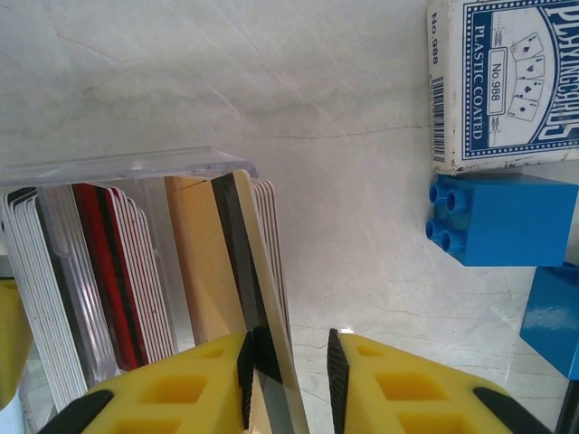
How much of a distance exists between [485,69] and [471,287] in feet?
0.328

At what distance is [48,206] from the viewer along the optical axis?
10.5 centimetres

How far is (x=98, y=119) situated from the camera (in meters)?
0.150

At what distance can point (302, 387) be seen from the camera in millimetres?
185

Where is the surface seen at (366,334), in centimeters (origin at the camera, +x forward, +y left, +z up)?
(17.8, -4.1, -5.9)

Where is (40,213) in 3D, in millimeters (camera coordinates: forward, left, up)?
(104, 73, 1)

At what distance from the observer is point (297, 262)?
0.167m

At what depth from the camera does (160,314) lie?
0.355 feet

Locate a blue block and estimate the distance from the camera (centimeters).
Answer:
[507,217], 13.0 centimeters

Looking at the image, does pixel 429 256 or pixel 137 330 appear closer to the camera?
pixel 137 330

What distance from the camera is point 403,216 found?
0.532 ft

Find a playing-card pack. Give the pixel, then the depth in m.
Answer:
(507, 80), 0.130 m

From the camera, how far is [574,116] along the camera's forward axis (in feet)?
0.437

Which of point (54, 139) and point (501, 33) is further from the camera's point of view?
point (54, 139)

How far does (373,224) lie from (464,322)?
0.071 metres

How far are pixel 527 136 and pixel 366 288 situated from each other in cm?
9.2

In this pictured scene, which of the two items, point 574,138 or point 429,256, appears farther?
point 429,256

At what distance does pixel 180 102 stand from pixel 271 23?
4.9 centimetres

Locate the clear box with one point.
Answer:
(127, 164)

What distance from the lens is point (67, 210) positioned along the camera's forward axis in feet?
0.348
